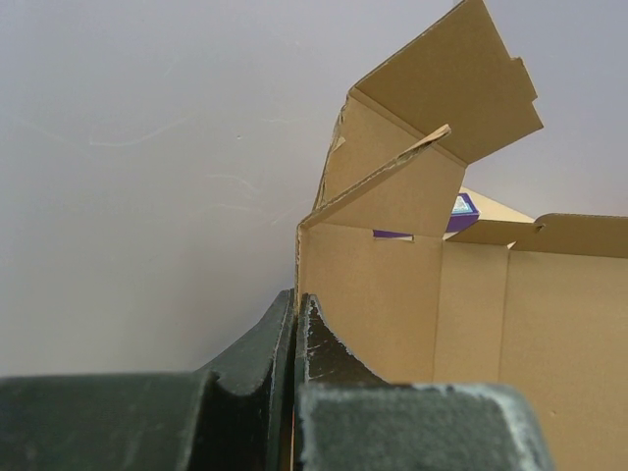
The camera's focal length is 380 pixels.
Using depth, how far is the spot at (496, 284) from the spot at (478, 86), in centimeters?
16 cm

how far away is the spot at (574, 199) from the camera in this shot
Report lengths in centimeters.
57 cm

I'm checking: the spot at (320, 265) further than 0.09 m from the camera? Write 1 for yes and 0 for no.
1

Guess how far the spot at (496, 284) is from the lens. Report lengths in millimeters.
294 mm

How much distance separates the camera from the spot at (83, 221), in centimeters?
23 cm

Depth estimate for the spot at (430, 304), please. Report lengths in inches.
11 in

